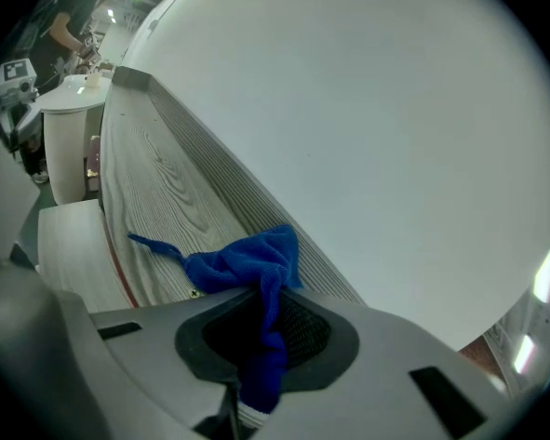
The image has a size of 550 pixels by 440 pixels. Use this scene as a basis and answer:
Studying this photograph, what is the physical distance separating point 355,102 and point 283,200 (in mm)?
122

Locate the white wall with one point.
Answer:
[369, 126]

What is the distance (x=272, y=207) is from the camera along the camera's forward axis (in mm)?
152

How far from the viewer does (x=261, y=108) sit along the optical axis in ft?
0.45

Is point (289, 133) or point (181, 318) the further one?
point (289, 133)

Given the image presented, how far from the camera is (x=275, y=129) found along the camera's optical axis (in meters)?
0.14

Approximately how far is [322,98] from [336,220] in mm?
123

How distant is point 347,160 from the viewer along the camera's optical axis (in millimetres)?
113

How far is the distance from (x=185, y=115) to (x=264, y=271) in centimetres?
27.8

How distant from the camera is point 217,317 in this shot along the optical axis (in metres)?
0.06

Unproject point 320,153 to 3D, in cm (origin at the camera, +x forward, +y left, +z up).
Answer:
(12.2, -4.3, 6.3)

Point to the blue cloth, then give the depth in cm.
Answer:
(242, 260), 10.7 cm

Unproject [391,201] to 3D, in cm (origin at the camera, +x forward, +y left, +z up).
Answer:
(10.2, -10.3, 1.6)

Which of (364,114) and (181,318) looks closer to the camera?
(181,318)

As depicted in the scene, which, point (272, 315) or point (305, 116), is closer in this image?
point (272, 315)

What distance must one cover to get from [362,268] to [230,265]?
12.5cm

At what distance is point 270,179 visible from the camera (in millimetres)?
150

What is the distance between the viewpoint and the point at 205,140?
0.564ft

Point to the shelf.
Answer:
[154, 191]

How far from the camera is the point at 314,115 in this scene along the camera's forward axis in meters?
0.12
